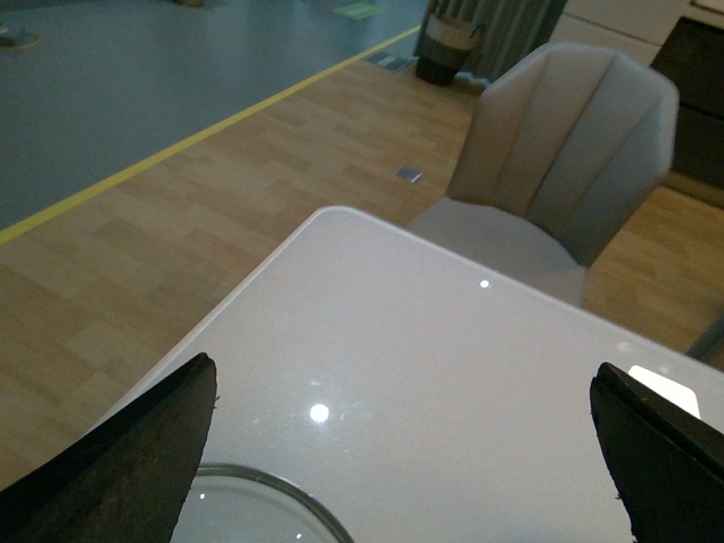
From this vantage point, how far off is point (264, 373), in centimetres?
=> 41.6
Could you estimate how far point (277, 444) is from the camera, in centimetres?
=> 36.7
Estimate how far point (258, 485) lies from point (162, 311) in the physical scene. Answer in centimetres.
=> 115.1
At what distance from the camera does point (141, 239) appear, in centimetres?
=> 157.1
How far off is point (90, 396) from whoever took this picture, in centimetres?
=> 110.8
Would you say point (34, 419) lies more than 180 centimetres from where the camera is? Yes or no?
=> no
